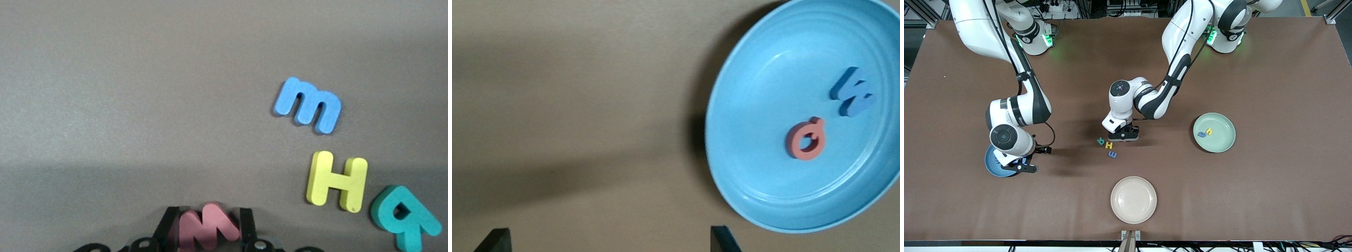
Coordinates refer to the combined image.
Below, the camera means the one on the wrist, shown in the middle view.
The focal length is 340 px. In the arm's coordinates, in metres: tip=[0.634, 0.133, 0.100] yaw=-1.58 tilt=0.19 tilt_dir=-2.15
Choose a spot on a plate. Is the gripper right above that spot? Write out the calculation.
Plate: pixel (763, 195)
Spot straight below the gripper: (597, 156)
Gap right in the image: about 0.142 m
Gap up in the image: about -0.045 m
Image right, in the arm's axes = (cos(yaw), sin(yaw)) = (cos(-1.58), sin(-1.58)) = (-0.009, -1.000)
Image up, in the arm's axes = (-sin(yaw), cos(yaw)) = (1.000, -0.009)
Move = gap right * image right + gap up * image up = 0.142 * (-0.009, -1.000) + (-0.045) * (1.000, -0.009) = (-0.046, -0.142) m
New position = tip + move = (0.634, 0.133) + (-0.046, -0.142) = (0.588, -0.009) m
Length of the move = sqrt((-0.046)^2 + (-0.142)^2) = 0.149 m
Lined up (within 0.02 m)? 0.149 >= 0.02, so no
